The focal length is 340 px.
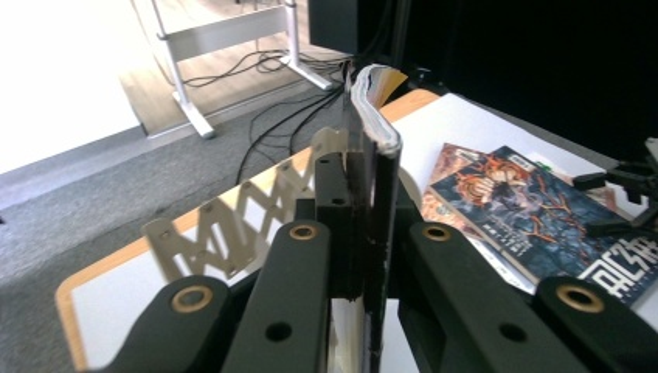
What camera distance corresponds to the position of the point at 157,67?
224.9 cm

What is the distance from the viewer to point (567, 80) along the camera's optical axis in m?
1.240

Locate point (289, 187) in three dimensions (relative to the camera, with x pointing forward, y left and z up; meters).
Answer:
(0.389, 0.045, -0.001)

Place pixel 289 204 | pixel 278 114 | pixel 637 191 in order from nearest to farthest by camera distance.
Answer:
pixel 289 204 < pixel 637 191 < pixel 278 114

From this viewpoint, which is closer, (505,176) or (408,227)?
(408,227)

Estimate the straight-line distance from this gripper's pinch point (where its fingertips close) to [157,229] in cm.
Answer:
24.9

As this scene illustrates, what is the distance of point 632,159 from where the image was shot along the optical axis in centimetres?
119.0

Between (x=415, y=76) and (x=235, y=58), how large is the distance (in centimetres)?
124.2

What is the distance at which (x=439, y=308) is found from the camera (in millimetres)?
61

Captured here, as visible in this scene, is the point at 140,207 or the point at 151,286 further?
the point at 140,207

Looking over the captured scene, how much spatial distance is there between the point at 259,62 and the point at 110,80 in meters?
1.030

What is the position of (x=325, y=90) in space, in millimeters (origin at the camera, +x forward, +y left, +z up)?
(2029, 20, 573)

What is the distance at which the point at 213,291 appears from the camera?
0.061 m

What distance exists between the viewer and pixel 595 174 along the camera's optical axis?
49.5cm

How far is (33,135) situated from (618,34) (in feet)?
7.290

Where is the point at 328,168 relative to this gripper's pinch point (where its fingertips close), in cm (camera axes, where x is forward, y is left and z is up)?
(-0.2, 1.0, 0.8)

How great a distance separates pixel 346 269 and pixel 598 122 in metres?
1.520

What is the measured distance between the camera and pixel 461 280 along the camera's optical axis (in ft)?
0.200

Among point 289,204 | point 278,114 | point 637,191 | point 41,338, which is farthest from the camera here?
point 278,114

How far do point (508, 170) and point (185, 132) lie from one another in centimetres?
161.9

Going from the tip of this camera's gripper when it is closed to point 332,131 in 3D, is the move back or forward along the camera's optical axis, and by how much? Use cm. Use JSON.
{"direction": "forward", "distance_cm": 27.4}

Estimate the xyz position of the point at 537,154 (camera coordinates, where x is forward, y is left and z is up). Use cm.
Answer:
(60.6, -37.9, 5.7)

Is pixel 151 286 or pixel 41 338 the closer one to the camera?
pixel 151 286

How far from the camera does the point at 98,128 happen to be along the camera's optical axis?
155.7 cm

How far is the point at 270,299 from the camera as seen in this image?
57 mm

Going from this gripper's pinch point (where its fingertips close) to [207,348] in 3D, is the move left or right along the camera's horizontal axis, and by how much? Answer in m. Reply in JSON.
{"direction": "left", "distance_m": 0.028}

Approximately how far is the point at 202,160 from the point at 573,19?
1572mm
